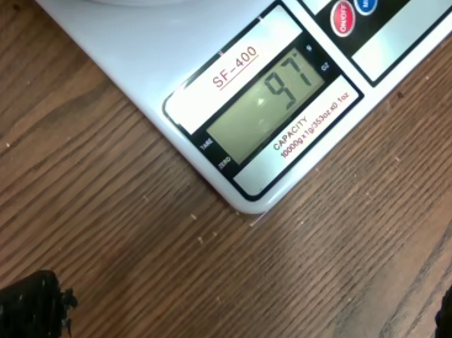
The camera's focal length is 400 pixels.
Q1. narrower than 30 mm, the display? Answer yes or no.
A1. yes

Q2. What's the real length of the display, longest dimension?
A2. 51 mm

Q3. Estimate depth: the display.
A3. 168 mm

